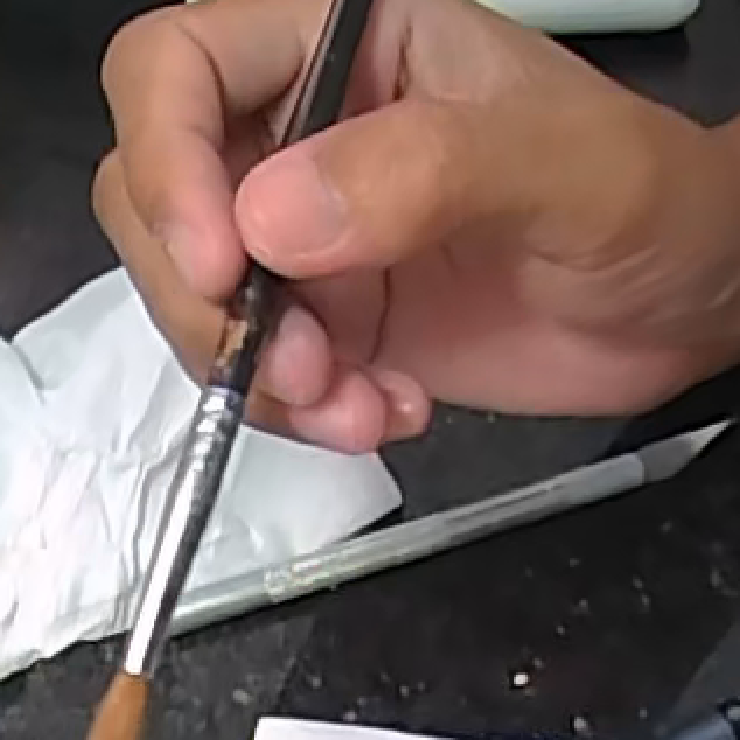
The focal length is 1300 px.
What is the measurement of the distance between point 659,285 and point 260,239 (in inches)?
2.74

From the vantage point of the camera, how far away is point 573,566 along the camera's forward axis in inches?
11.30

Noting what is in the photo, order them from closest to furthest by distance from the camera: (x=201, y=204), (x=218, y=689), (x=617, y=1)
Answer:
(x=201, y=204), (x=218, y=689), (x=617, y=1)

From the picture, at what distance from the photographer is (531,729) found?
261 millimetres

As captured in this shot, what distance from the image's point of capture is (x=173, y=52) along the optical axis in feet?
0.615

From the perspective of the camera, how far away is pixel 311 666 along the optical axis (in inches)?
10.67

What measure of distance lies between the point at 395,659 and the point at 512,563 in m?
0.034

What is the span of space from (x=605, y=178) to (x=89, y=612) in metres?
0.144

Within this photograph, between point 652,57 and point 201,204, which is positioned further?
point 652,57

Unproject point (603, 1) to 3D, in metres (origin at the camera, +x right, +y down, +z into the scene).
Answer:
(0.080, -0.127, 0.448)

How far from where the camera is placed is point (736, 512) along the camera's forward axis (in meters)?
0.297

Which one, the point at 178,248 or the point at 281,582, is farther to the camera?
the point at 281,582

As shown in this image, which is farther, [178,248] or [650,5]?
[650,5]

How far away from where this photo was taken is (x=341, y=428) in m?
0.196

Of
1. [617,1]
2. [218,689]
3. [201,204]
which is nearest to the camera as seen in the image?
[201,204]

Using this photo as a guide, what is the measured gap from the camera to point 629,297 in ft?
0.683

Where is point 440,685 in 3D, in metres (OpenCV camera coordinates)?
(0.014, 0.063, 0.268)

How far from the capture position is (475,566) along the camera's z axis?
0.286 metres

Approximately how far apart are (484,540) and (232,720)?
0.067 metres

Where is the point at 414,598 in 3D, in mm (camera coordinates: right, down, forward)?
(9, 48, 282)

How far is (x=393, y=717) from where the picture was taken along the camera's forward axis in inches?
10.31

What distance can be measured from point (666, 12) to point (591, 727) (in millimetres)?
276

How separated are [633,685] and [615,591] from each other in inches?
0.86
